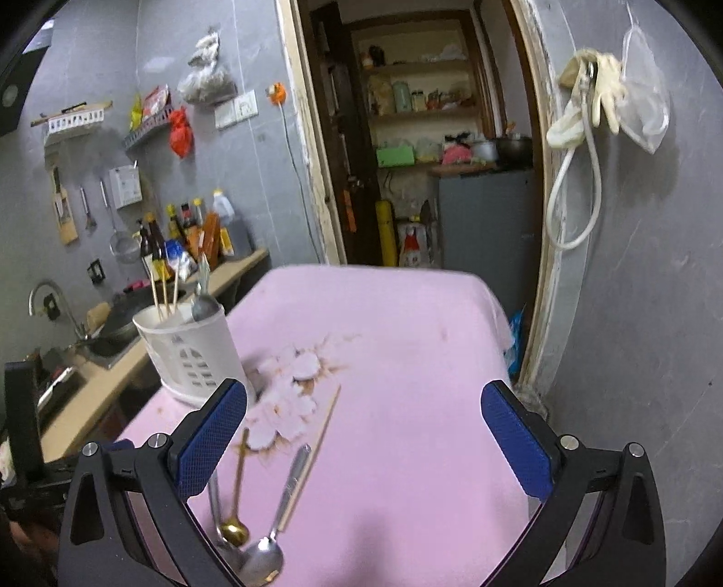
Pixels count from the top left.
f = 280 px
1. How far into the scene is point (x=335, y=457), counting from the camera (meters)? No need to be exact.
approximately 0.24 meters
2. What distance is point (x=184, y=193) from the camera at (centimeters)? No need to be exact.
approximately 89 centimeters
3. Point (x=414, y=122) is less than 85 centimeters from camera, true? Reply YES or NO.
NO
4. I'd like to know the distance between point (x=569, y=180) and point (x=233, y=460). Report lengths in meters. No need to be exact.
approximately 0.95 meters
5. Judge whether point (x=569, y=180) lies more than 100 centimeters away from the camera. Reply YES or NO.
NO
